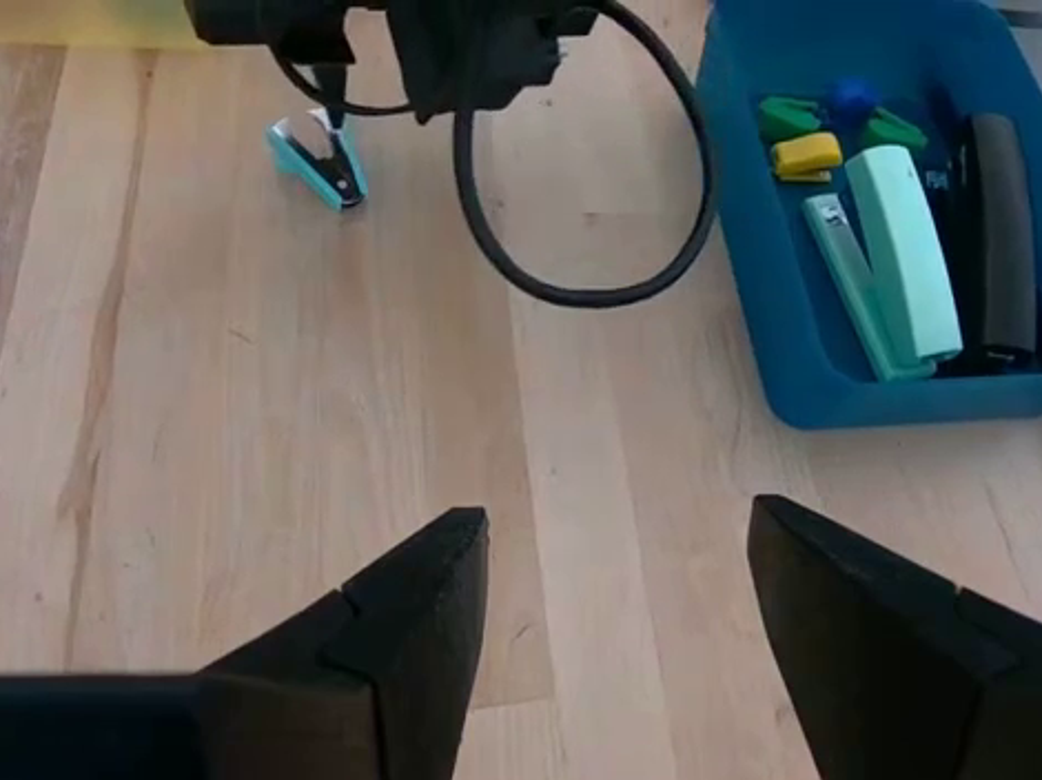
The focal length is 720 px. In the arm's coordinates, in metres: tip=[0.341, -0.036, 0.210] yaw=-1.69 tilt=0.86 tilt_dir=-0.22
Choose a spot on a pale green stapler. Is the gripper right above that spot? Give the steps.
Pale green stapler: at (892, 284)
Spot straight below the gripper: (511, 688)
Gap right in the image ≈ 0.187 m
Gap up in the image ≈ 0.191 m
Image right, in the arm's axes = (cos(yaw), sin(yaw)) = (cos(-1.69), sin(-1.69)) = (-0.119, -0.993)
Image up, in the arm's axes = (-sin(yaw), cos(yaw)) = (0.993, -0.119)
Move = gap right * image right + gap up * image up = 0.187 * (-0.119, -0.993) + 0.191 * (0.993, -0.119) = (0.167, -0.208) m
New position = tip + move = (0.341, -0.036) + (0.167, -0.208) = (0.508, -0.244) m
Length of the move = sqrt(0.167^2 + (-0.208)^2) = 0.267 m
Lined up (within 0.02 m)? 0.267 >= 0.02, so no
